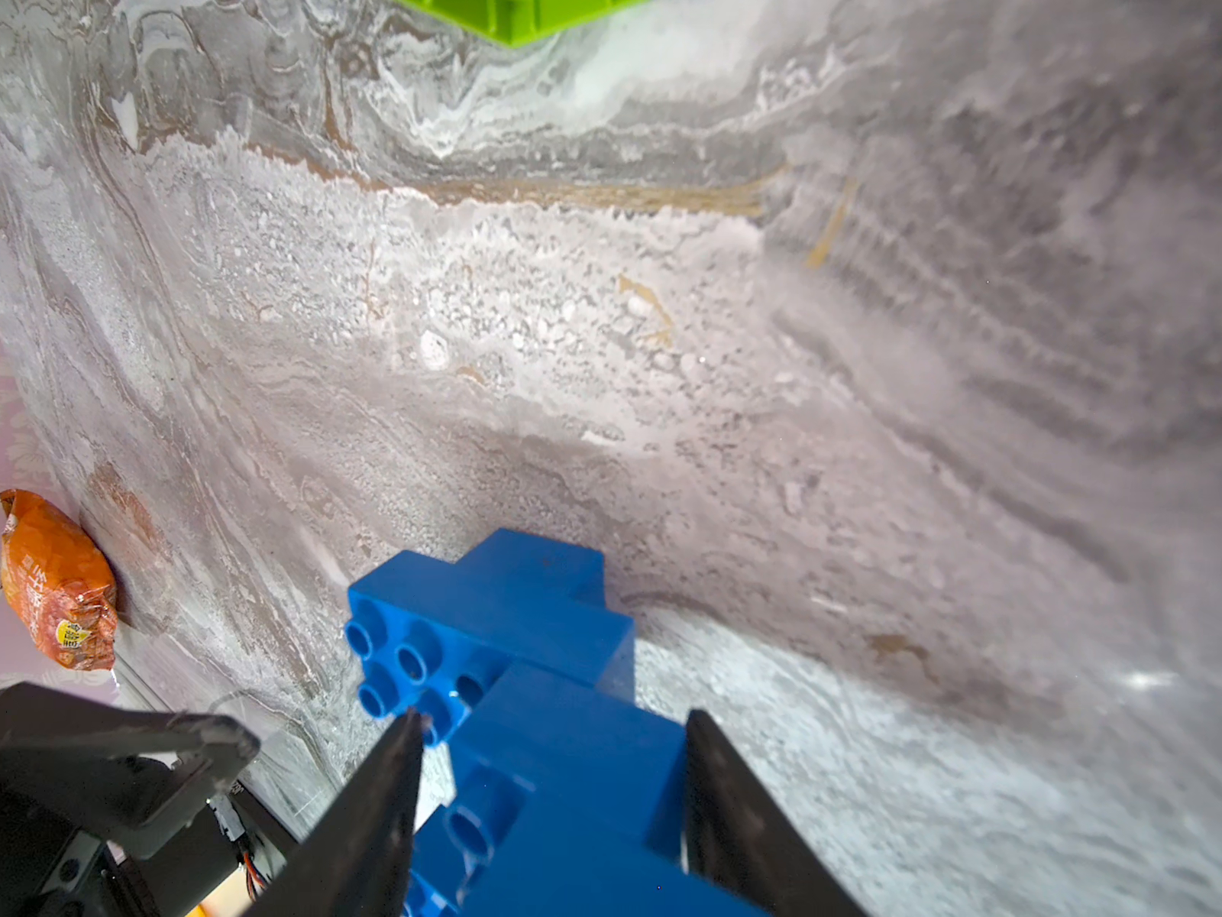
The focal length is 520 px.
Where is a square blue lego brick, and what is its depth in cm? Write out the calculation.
Location: (555, 737)
Edge pixels: (449, 750), (684, 768)
Size in the image = sqrt((684 - 449)**2 + (768 - 750)**2) = 236 px
Real size ~ 3.6 cm
Distance from the camera = focal length * real size / size in the image = 520 * 3.6 / 236 = 7.9 cm
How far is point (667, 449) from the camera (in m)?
0.109
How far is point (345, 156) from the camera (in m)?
0.139
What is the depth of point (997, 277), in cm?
7.2
